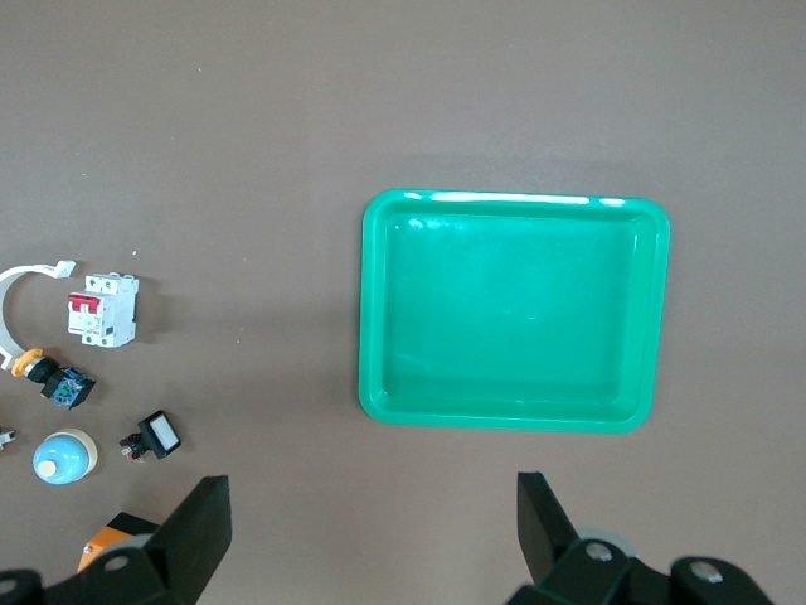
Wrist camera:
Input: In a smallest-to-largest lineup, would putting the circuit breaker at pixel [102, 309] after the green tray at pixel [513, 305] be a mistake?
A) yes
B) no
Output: A
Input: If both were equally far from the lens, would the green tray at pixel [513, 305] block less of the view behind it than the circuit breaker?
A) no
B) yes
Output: A
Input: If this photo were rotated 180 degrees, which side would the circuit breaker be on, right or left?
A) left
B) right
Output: B
